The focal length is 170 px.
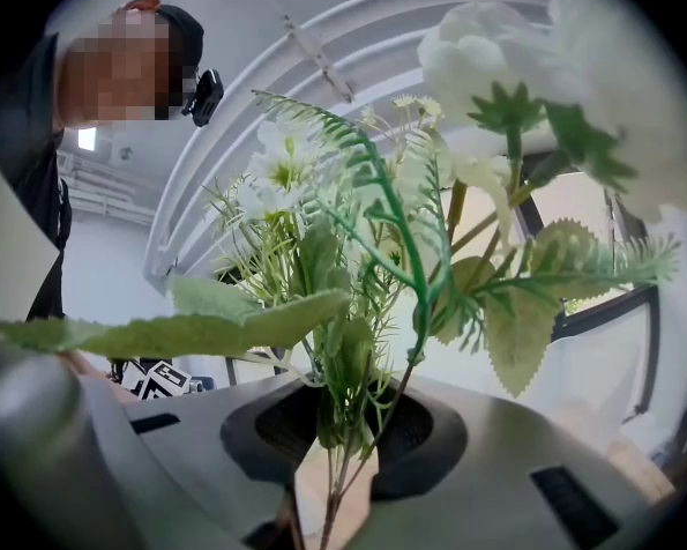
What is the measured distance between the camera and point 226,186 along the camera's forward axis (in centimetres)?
82.5

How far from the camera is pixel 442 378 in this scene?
70.3 centimetres

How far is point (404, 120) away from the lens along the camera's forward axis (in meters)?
0.582

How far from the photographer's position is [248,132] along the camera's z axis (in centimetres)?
58.6

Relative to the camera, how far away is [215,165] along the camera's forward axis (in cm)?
69.3

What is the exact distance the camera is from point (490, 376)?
1.896 ft

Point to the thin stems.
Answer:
(331, 469)
